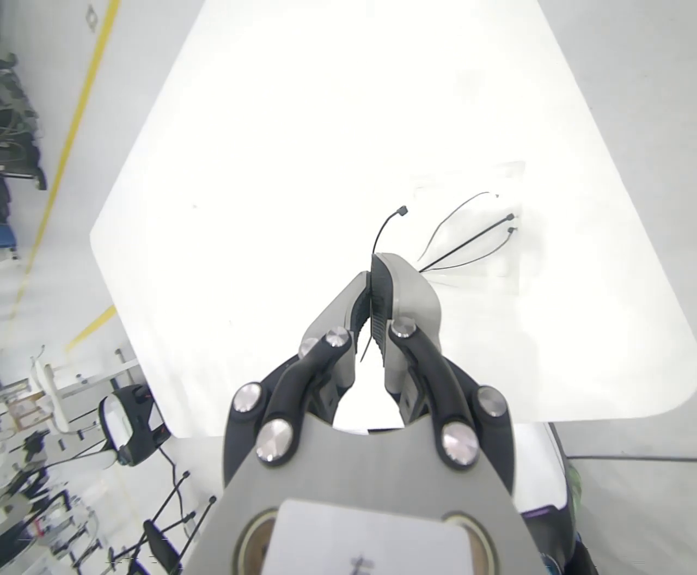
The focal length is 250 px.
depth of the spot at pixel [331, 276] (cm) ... 31
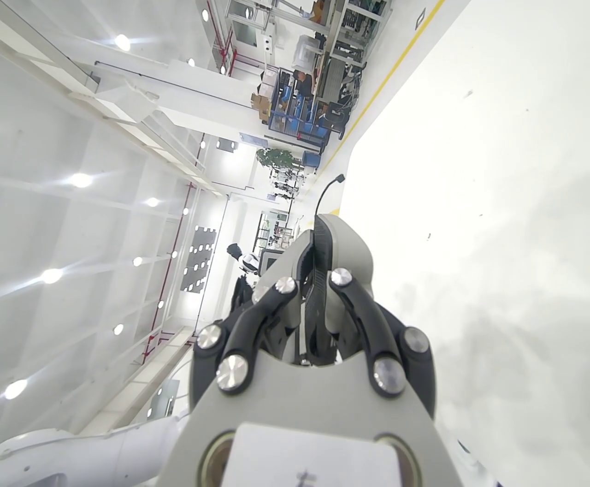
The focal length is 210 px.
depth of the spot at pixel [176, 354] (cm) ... 620
